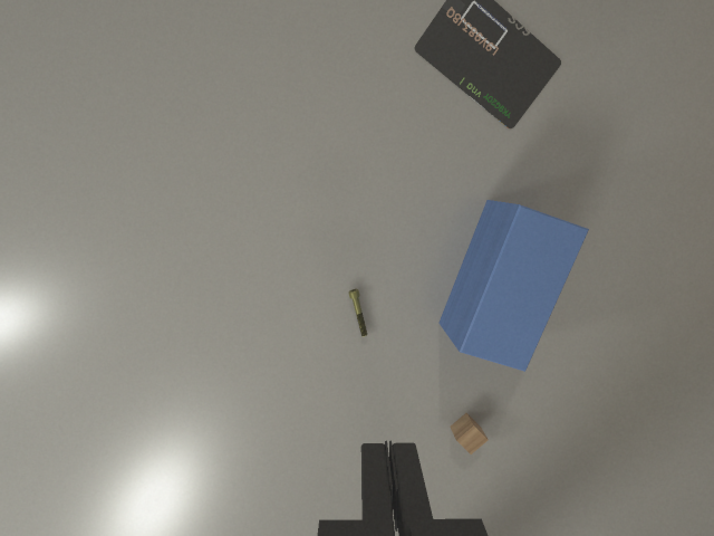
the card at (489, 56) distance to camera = 10.6 inches.
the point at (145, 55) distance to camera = 10.2 inches.
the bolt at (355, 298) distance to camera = 11.6 inches.
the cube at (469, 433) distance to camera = 12.2 inches.
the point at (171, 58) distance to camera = 10.2 inches.
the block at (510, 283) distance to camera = 9.8 inches.
